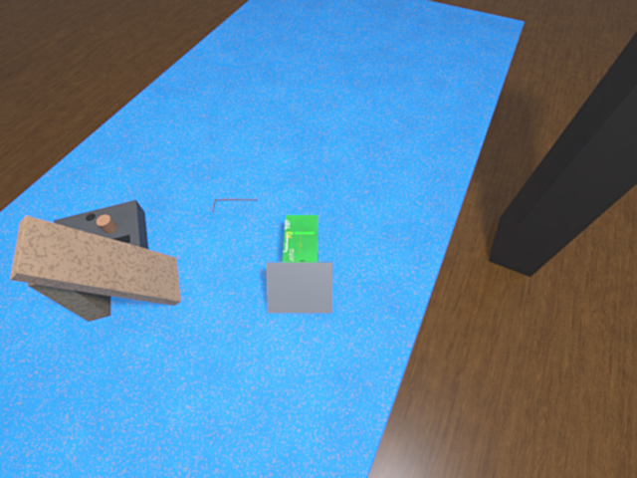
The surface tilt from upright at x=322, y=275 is 48°.
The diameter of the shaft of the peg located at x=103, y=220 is 2 cm.
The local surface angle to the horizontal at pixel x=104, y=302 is 90°.
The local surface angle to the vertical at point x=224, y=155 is 90°.
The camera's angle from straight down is 32°.
